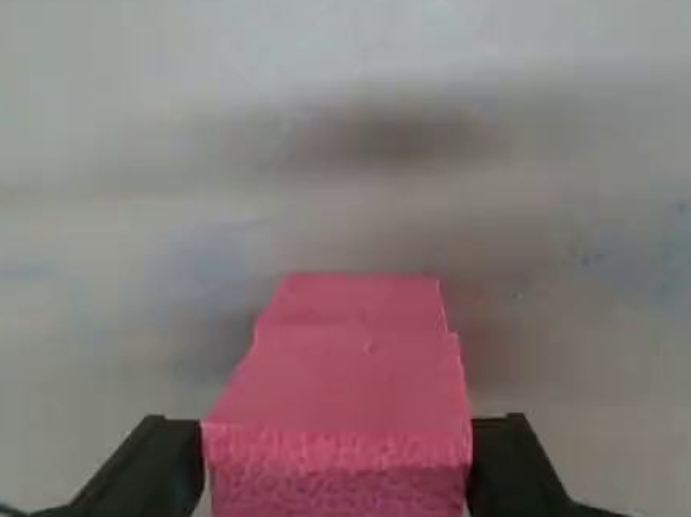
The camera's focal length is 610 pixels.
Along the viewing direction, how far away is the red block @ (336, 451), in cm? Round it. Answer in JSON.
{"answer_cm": 13}
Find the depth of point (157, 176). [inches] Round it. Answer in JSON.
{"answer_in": 10}
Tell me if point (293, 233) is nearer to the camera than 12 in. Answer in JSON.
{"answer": true}
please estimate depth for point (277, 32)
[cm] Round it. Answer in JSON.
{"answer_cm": 23}
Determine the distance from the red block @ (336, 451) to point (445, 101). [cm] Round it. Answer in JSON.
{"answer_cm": 15}
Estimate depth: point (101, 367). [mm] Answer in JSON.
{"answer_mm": 271}
